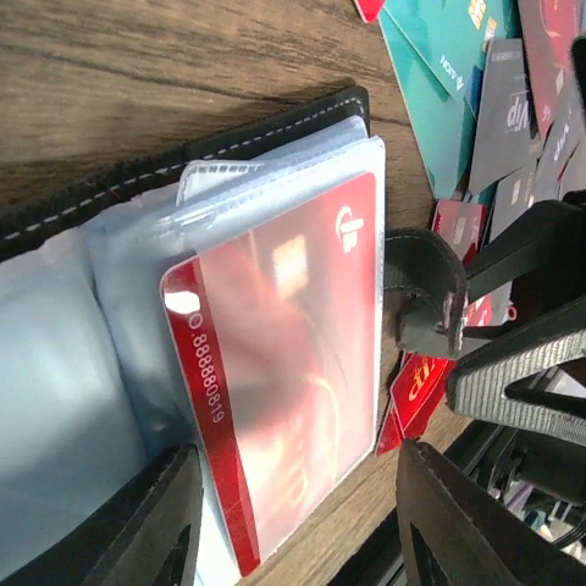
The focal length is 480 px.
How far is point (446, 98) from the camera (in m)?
0.15
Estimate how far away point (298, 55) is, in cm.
9.8
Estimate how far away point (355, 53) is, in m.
0.11
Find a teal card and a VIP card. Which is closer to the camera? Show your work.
Teal card: pixel (442, 119), depth ≈ 15.6 cm
VIP card: pixel (507, 145), depth ≈ 20.2 cm
Compare the depths: 15.6 < 20.2
Closer: teal card
